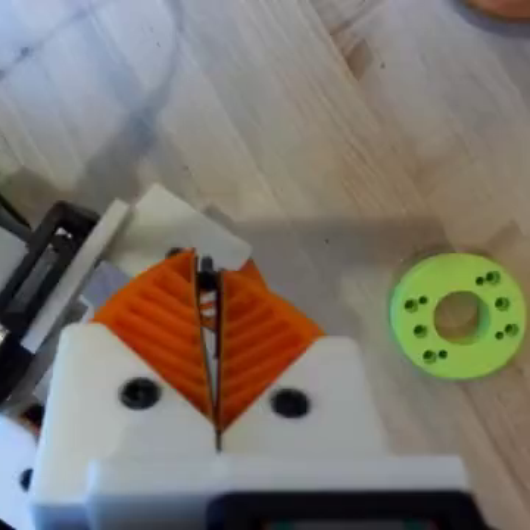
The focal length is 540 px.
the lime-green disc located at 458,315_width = 9.0 cm
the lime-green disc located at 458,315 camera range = 38.7 cm
